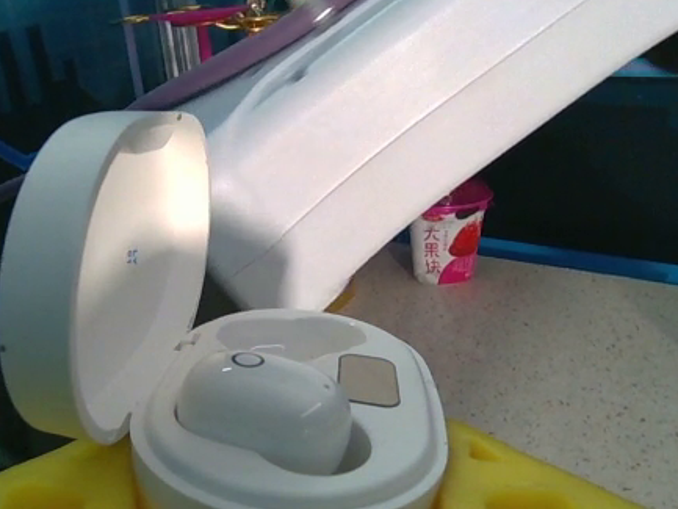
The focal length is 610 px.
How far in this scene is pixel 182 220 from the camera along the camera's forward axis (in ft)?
0.319

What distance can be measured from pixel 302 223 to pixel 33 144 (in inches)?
26.14

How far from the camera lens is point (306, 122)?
139mm

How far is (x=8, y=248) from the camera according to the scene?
0.179 feet

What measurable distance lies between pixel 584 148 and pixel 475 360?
11.72 inches

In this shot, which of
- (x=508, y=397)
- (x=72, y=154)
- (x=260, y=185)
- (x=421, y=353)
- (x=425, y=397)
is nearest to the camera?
(x=72, y=154)

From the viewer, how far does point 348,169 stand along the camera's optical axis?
0.146 metres

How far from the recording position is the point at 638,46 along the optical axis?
0.549ft

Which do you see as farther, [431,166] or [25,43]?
[25,43]

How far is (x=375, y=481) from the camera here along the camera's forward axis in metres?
0.064

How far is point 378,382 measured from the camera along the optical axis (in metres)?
0.083

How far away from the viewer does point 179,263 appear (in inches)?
3.86

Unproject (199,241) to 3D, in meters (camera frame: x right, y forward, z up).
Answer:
(-0.024, 0.103, 0.002)

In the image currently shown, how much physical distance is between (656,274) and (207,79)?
0.670 m

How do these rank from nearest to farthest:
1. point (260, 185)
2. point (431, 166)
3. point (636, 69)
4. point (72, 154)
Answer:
point (72, 154) < point (260, 185) < point (431, 166) < point (636, 69)

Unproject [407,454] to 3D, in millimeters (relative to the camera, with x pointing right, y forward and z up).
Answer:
(7, 69, -22)

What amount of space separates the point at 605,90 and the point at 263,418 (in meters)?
0.692

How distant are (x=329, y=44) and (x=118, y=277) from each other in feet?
0.296

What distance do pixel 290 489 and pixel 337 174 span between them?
95mm

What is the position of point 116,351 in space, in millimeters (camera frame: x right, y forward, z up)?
(-29, 77, -13)

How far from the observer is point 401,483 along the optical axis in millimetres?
66

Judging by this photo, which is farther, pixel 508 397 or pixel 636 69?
pixel 636 69
